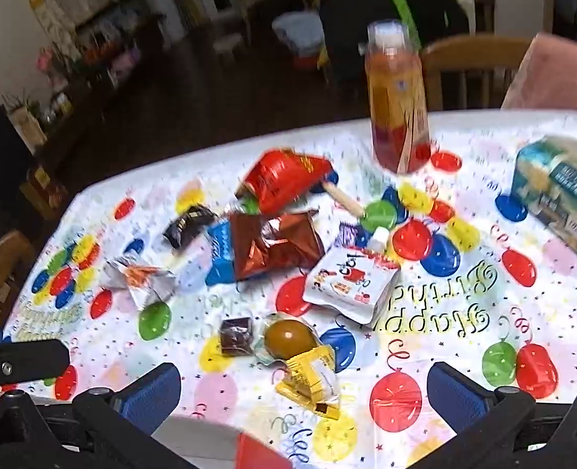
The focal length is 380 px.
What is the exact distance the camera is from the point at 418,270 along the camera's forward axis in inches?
14.39

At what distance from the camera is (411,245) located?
389 millimetres

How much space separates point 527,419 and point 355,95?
2123 millimetres

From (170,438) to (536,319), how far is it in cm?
32.7

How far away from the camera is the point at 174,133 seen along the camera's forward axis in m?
2.304

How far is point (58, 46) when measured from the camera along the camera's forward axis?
2.614 metres

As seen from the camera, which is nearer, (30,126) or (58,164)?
(30,126)

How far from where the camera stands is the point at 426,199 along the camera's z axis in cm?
41.7

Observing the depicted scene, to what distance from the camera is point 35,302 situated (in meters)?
0.499

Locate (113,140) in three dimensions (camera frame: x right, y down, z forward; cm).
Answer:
(-127.0, -71.0, 257.3)

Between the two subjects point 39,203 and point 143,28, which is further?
point 143,28

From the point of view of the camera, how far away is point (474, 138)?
0.481 m

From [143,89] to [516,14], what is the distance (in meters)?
2.979

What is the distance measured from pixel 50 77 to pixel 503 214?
133.58 inches

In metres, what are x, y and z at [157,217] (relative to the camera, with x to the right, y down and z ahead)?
(-0.190, -0.027, 0.540)

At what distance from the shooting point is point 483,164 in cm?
44.1

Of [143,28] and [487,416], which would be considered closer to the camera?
[487,416]

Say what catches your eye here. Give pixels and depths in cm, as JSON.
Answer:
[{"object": "yellow packet", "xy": [311, 379], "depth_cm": 28.3}, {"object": "orange drink bottle", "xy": [396, 100], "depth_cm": 39.3}]
